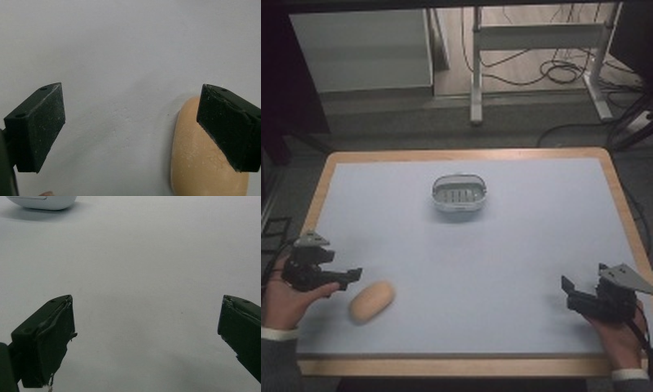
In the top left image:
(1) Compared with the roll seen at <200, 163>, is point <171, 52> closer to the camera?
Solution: no
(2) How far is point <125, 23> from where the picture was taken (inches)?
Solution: roughly 7.9 inches
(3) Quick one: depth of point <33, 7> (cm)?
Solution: roughly 18.8 centimeters
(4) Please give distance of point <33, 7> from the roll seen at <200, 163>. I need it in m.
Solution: roughly 0.222 meters
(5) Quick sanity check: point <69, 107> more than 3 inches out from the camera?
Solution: yes
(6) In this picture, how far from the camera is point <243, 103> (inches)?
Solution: roughly 3.2 inches
